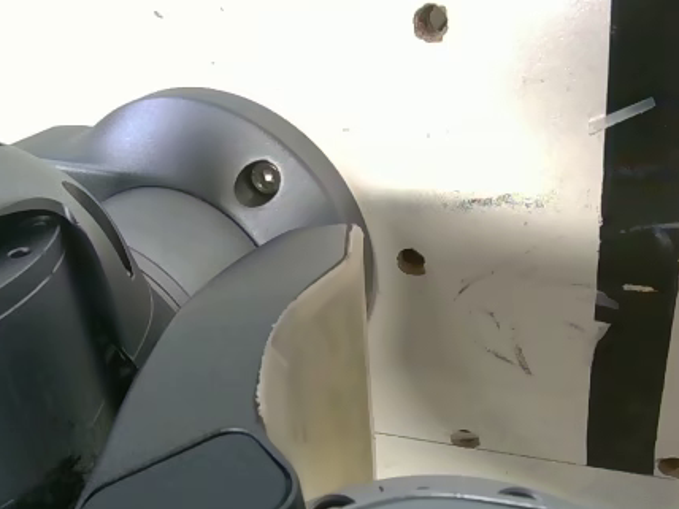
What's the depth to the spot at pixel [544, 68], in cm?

About 14.7 cm from the camera.

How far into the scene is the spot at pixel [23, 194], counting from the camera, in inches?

That's 4.2 in.

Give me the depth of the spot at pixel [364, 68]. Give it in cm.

Estimated at 16.4 cm.

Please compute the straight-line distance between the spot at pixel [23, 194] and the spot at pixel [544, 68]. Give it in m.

I get 0.115 m.

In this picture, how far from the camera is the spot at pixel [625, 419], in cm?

Depth: 18.4 cm.

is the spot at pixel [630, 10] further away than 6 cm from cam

yep

